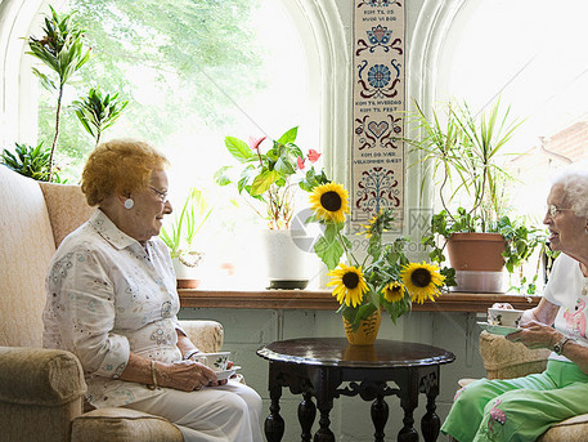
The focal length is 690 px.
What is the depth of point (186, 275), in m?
3.090
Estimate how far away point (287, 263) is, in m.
3.092
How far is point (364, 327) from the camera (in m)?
2.453
